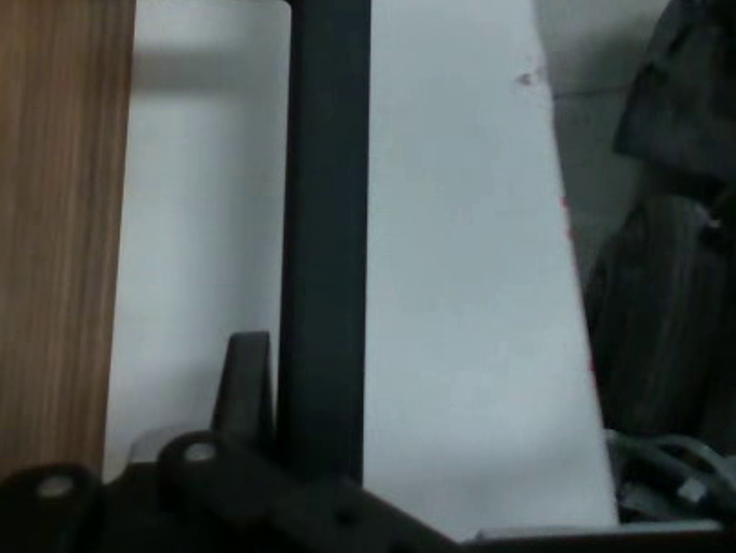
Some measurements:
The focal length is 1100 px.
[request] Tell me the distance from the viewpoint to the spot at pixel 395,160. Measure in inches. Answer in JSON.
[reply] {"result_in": 10.4}
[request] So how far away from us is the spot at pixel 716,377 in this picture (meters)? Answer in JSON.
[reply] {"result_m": 0.697}
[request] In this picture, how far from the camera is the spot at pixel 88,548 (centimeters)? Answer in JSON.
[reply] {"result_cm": 12.4}
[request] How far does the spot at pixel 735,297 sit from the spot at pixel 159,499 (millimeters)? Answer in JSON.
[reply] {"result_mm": 620}
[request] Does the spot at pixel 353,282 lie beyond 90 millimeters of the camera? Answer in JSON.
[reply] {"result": true}
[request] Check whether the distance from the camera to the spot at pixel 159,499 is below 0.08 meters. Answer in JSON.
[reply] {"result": false}
